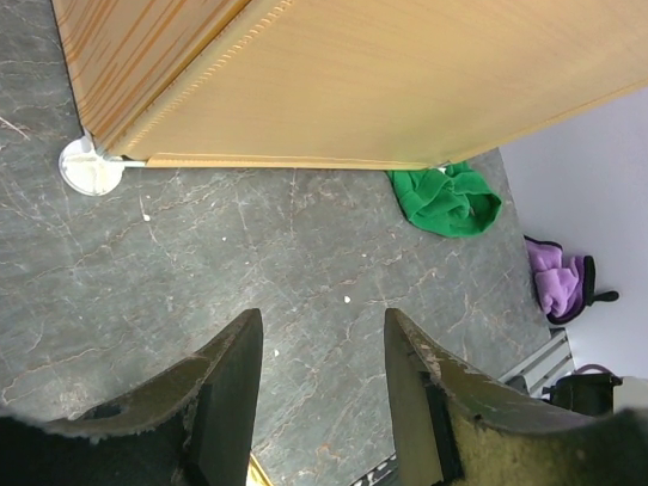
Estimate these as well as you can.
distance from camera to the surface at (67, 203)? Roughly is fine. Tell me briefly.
28cm.
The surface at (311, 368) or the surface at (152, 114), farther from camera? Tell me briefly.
I think the surface at (311, 368).
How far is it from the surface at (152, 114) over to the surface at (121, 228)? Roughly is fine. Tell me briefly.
About 9cm apart.
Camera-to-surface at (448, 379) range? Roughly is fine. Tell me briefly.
9cm, roughly.
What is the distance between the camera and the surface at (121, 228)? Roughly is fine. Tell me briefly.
About 30cm from the camera.
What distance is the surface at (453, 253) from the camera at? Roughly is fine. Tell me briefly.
59cm or so.
